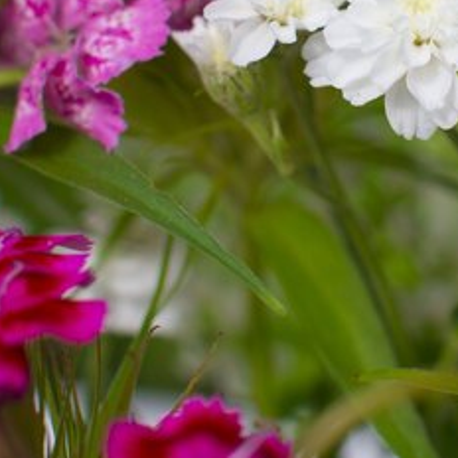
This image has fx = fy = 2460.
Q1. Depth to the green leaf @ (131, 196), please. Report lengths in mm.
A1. 220

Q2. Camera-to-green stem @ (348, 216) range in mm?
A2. 234

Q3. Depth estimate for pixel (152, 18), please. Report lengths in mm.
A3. 226

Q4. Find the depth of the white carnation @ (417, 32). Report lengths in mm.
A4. 213

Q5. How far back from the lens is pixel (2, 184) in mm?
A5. 280

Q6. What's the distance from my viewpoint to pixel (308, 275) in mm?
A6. 252

